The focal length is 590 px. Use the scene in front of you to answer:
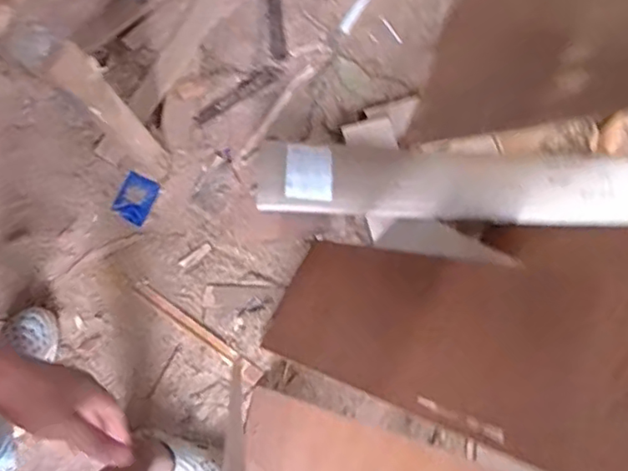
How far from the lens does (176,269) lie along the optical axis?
1.421 metres

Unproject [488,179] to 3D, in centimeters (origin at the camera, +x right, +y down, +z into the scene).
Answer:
(41.4, -13.2, 140.9)

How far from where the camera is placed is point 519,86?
4.059ft

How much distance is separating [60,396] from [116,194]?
1.010m

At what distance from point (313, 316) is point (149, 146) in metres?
0.584

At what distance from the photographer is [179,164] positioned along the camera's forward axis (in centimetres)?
144.2

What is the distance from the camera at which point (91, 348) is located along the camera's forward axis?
1.404m

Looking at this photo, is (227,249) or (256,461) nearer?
(256,461)

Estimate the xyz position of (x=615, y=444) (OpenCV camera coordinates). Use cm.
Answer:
(35.5, 24.6, 69.6)

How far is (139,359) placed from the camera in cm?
138.5

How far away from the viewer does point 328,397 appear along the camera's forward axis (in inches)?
54.16

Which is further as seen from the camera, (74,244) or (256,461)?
(74,244)

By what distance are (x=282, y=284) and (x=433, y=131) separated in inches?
19.68

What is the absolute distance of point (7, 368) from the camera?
488 mm

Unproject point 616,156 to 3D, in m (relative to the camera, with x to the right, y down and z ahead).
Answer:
(0.809, -0.211, 1.584)

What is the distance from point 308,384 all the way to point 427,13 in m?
1.015

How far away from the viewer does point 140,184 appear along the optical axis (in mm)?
1441

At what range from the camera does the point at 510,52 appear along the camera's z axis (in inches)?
52.54

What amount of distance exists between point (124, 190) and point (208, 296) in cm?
33.2

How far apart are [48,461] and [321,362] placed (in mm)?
675

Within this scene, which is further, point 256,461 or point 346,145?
point 346,145
